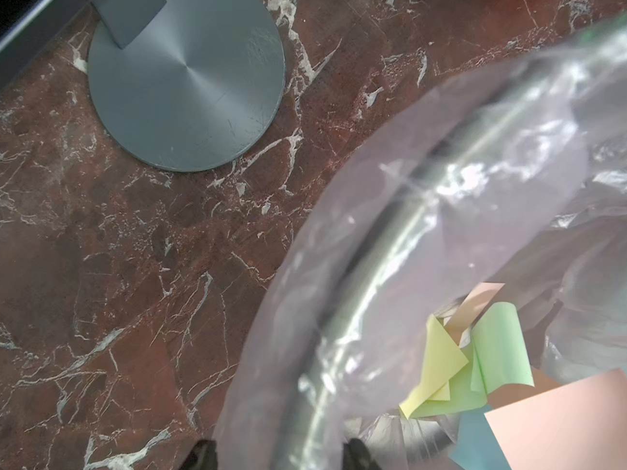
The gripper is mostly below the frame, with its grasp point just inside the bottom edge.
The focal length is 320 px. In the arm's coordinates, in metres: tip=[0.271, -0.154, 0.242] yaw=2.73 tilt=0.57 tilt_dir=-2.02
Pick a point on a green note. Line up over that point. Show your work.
Green note: pixel (498, 343)
Where the gripper would land: (278, 452)
Error right in the image ~ 0.151 m
Error up in the image ~ 0.015 m
Image right, in the arm's axes = (cos(yaw), sin(yaw)) = (cos(2.73), sin(2.73)) = (-0.916, 0.400)
Image up, in the arm's axes = (-sin(yaw), cos(yaw)) = (-0.400, -0.916)
Move = error right * image right + error up * image up = 0.151 * (-0.916, 0.400) + 0.015 * (-0.400, -0.916) = (-0.144, 0.047) m
New position = tip + move = (0.271, -0.154) + (-0.144, 0.047) = (0.127, -0.107) m
Length of the move = sqrt((-0.144)**2 + 0.047**2) = 0.151 m
Lined up before moving (within 0.02 m)? 0.151 >= 0.02, so no
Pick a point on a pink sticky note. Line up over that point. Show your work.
Pink sticky note: pixel (585, 445)
Where the gripper would land: (278, 452)
Error right in the image ~ 0.164 m
Error up in the image ~ -0.031 m (measured parallel to the ground, though from here the point appears above the landing spot)
Image right, in the arm's axes = (cos(yaw), sin(yaw)) = (cos(2.73), sin(2.73)) = (-0.916, 0.400)
Image up, in the arm's axes = (-sin(yaw), cos(yaw)) = (-0.400, -0.916)
Move = error right * image right + error up * image up = 0.164 * (-0.916, 0.400) + (-0.031) * (-0.400, -0.916) = (-0.138, 0.094) m
New position = tip + move = (0.271, -0.154) + (-0.138, 0.094) = (0.133, -0.060) m
Length of the move = sqrt((-0.138)**2 + 0.094**2) = 0.167 m
Lined up before moving (within 0.02 m)? 0.167 >= 0.02, so no
